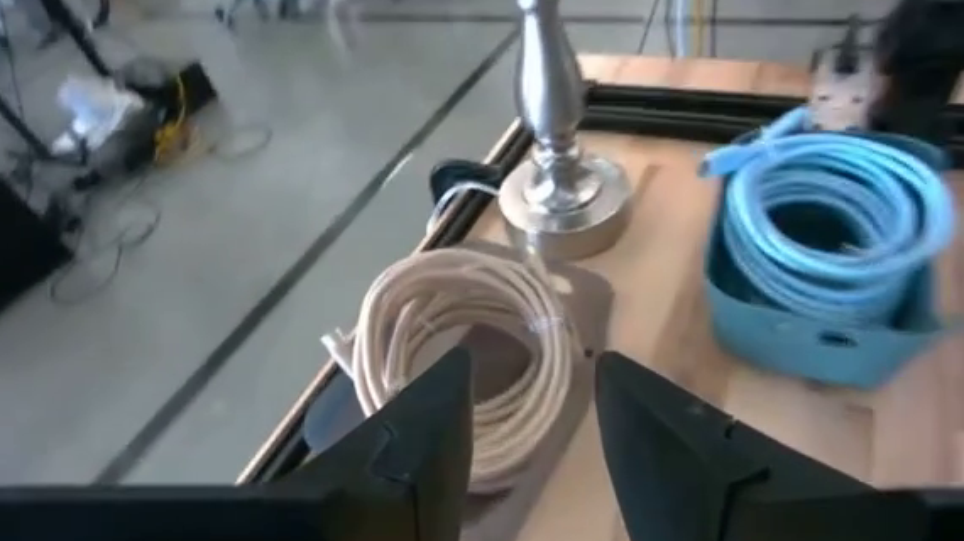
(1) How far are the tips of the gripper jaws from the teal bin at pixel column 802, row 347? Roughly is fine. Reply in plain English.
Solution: The distance separating the teal bin at pixel column 802, row 347 from the fingertips is 12in.
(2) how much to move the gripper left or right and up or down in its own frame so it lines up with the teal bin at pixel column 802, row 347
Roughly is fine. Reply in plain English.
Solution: To line the gripper up with the teal bin at pixel column 802, row 347 in its own frame, it should move 7in right and 4in down.
